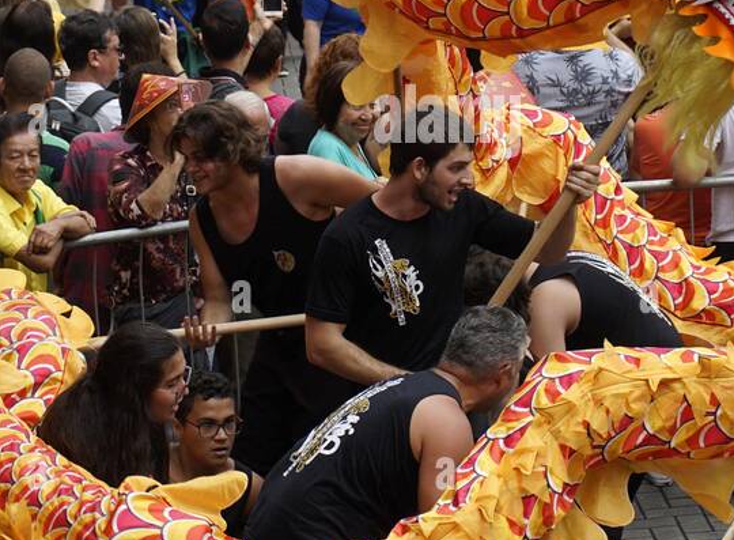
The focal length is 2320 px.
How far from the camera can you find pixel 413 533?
19.3ft

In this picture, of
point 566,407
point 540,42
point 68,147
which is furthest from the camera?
point 68,147

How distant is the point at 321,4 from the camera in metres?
12.1

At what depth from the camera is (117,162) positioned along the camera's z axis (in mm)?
8371

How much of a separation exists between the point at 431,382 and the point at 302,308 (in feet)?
5.45

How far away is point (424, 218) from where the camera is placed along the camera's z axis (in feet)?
23.3

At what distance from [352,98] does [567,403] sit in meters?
1.91

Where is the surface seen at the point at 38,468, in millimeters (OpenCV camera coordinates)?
(-852, 515, 6087)

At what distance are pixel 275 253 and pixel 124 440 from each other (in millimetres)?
1572

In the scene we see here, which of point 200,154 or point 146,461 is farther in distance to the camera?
point 200,154

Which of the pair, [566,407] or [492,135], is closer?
[566,407]

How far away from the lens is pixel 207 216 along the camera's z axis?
7662mm

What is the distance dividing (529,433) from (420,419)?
0.97 feet

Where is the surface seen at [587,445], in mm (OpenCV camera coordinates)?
(575, 456, 6044)

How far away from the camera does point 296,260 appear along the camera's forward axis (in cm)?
771

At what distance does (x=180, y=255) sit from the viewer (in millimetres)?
8281

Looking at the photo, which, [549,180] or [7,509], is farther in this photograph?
[549,180]

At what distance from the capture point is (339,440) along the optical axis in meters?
6.16

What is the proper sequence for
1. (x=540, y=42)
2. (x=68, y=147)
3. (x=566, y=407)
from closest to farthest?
(x=566, y=407) < (x=540, y=42) < (x=68, y=147)

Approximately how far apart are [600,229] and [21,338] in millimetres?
2195

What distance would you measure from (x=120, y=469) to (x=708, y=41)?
207cm

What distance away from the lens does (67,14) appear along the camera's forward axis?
11.1 m

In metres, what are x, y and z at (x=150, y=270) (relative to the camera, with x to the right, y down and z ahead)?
(-0.77, 0.00, 8.29)
